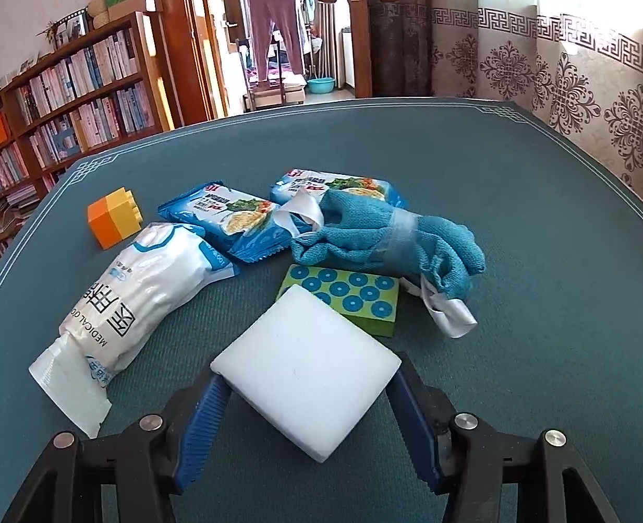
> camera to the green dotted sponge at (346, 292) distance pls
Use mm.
162 millimeters
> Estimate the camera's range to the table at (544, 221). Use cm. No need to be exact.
22 centimeters
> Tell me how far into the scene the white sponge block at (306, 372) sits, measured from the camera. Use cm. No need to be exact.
10 centimeters
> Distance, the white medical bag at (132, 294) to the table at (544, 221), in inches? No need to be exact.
12 inches
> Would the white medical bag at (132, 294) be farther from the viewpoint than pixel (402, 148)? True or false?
false
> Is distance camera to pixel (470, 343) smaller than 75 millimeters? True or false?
false
